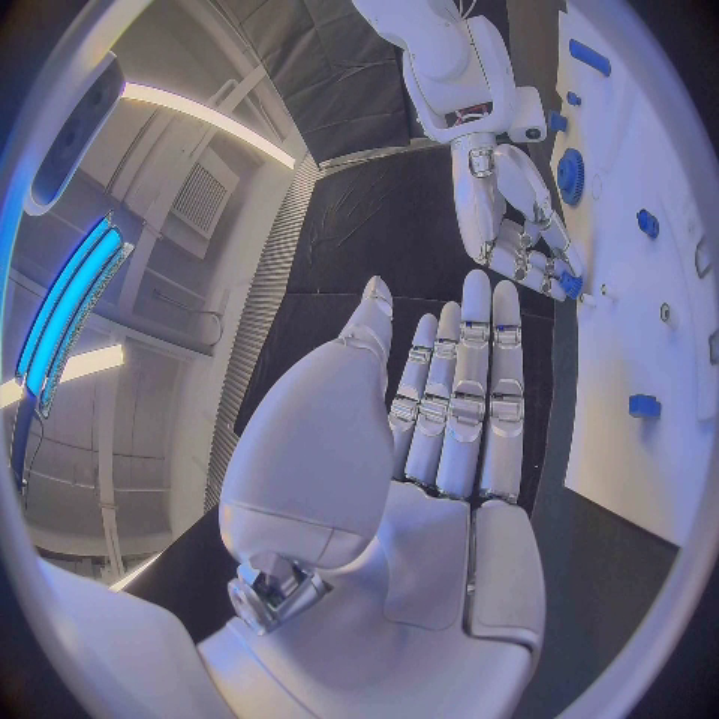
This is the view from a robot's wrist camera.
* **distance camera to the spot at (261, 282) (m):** 1.286
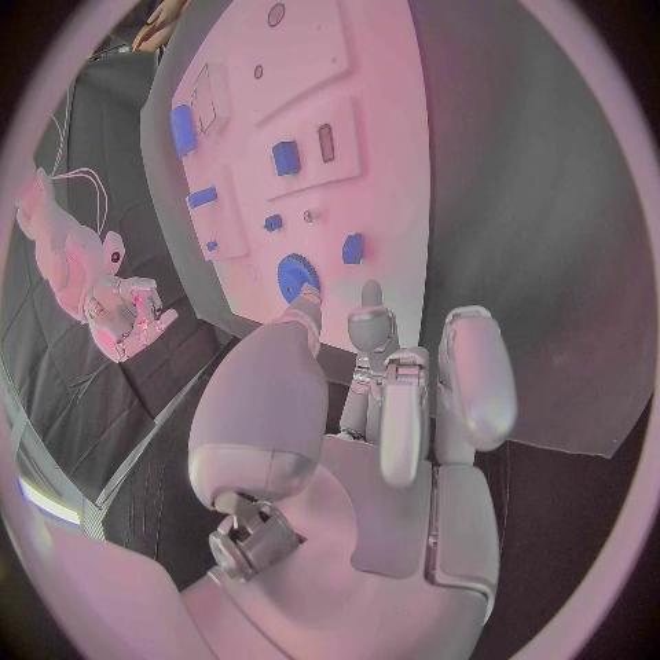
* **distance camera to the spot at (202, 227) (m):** 0.265
